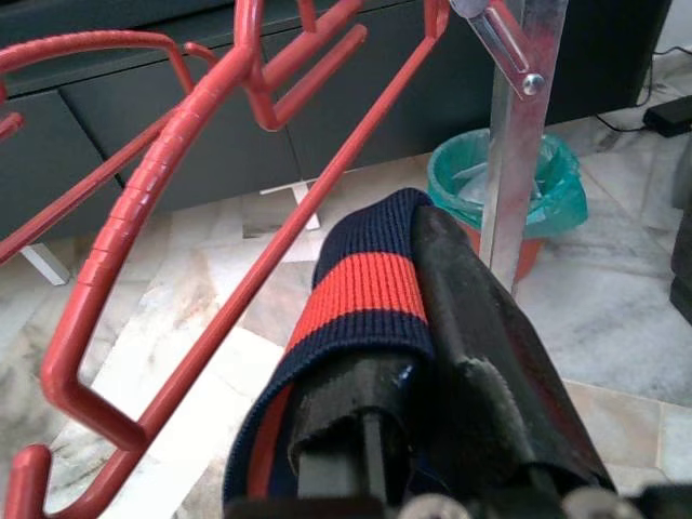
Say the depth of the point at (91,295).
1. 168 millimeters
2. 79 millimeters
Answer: 2. 79 millimeters
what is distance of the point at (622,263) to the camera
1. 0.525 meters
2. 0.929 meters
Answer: 2. 0.929 meters
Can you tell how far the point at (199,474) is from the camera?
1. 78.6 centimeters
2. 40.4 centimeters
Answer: 1. 78.6 centimeters
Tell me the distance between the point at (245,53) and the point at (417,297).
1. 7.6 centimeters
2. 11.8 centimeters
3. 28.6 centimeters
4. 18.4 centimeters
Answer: 1. 7.6 centimeters
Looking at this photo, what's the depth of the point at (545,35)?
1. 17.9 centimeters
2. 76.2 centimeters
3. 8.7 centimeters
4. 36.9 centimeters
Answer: 1. 17.9 centimeters
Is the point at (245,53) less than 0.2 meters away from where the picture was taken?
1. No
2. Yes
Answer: 2. Yes
